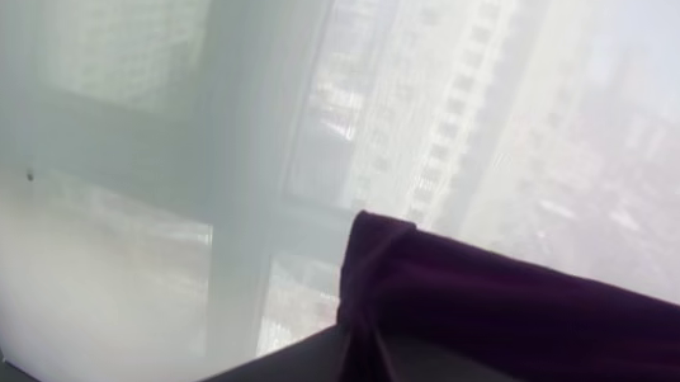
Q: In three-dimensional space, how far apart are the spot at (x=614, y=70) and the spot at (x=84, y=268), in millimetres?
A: My estimate is 676 millimetres.
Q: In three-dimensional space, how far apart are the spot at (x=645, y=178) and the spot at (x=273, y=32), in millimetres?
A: My estimate is 427 millimetres.
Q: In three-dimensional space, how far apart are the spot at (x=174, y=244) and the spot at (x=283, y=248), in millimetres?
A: My estimate is 132 millimetres.
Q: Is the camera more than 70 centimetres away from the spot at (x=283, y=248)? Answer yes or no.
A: no
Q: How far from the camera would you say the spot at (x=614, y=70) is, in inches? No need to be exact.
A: 15 inches or so.
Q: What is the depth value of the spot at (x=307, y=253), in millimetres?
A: Around 472 millimetres.
